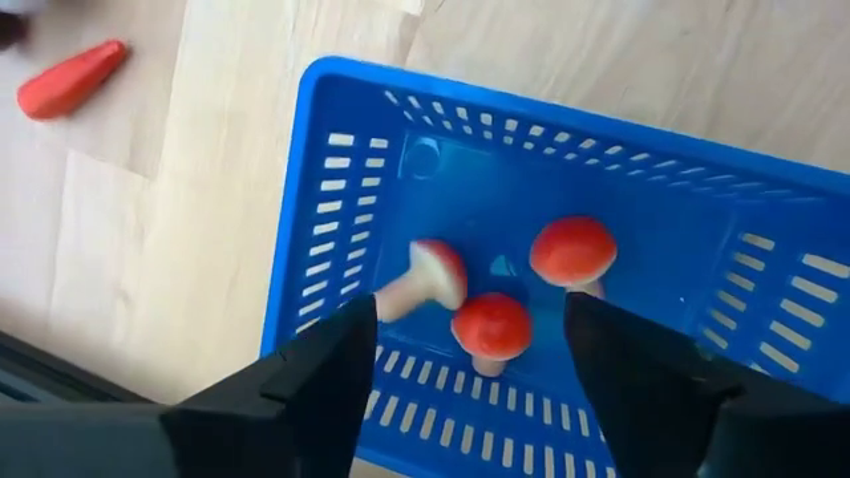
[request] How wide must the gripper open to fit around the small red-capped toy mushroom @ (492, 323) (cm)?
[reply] 2.6 centimetres
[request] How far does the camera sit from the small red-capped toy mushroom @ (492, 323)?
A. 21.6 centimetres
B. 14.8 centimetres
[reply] B. 14.8 centimetres
